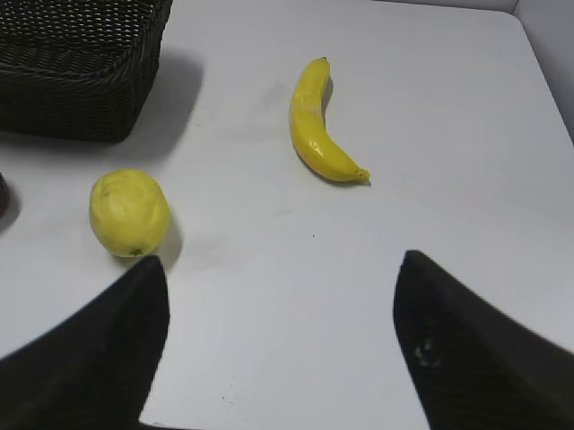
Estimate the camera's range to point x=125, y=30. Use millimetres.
489 millimetres.
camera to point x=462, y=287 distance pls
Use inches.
3.9 inches.
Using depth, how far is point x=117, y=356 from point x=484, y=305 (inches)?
2.9 inches.
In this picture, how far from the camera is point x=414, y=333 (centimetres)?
10.8 centimetres.
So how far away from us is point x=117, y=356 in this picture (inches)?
3.4 inches.
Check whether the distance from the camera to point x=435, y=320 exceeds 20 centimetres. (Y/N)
N.
